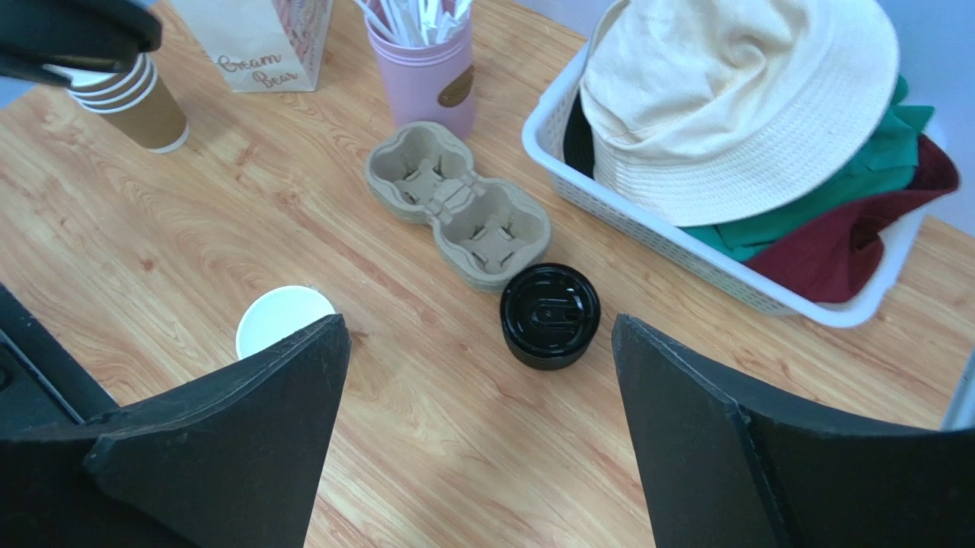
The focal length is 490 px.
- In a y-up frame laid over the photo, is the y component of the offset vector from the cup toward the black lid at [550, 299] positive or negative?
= negative
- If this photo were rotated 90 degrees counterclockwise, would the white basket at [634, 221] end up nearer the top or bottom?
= top
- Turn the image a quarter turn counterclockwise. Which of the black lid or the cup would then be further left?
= the cup
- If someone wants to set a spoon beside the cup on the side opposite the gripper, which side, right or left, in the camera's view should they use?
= left
